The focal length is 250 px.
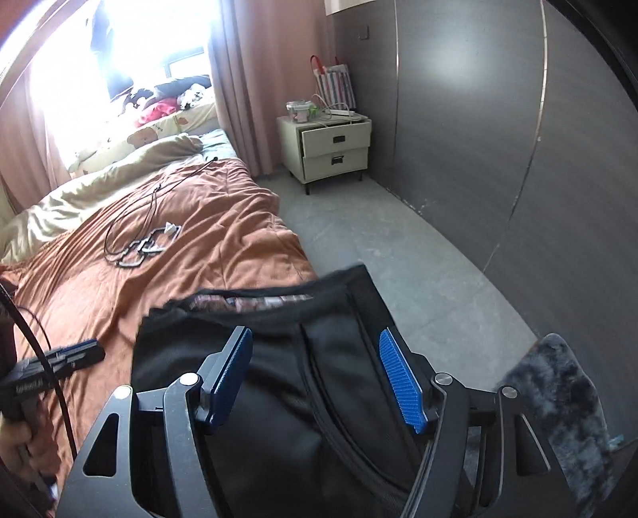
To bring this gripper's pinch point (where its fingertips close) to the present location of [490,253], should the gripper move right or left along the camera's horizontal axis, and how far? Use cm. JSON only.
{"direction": "right", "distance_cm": 85.5}

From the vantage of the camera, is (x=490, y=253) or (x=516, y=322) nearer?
(x=516, y=322)

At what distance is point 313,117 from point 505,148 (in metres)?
1.149

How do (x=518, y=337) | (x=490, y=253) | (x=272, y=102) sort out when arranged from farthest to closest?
1. (x=272, y=102)
2. (x=490, y=253)
3. (x=518, y=337)

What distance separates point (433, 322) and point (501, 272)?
19.79 inches

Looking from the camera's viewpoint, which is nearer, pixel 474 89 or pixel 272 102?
pixel 474 89

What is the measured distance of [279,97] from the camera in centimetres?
141.0

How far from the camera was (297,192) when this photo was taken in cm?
157.9

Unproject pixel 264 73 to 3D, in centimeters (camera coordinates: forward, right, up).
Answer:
(125.5, -34.7, 130.9)

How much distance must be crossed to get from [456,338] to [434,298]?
0.676ft

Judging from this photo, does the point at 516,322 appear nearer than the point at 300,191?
Yes

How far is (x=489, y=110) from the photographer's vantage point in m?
0.711

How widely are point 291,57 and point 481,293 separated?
6.030 ft

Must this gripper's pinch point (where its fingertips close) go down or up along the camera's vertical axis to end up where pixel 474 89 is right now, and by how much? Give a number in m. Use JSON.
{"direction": "up", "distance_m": 0.848}

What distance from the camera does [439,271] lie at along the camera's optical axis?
104.3 cm

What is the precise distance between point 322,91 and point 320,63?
0.237 meters

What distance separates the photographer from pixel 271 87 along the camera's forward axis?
1344 mm

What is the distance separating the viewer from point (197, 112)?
1278mm

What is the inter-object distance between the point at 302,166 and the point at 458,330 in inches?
48.96

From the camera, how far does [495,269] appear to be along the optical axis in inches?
38.75

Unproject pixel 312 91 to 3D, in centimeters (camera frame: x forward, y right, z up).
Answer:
(147.0, -2.4, 129.3)

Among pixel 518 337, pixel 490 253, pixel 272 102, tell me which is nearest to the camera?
pixel 518 337

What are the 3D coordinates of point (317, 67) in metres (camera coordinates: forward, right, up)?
(1.333, 0.011, 1.440)

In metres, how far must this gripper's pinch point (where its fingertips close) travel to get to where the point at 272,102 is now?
1.791

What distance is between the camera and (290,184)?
1.654 meters

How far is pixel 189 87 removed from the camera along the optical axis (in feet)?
4.144

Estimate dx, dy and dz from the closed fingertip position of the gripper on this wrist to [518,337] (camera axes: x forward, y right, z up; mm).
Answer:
(584, 811, -243)
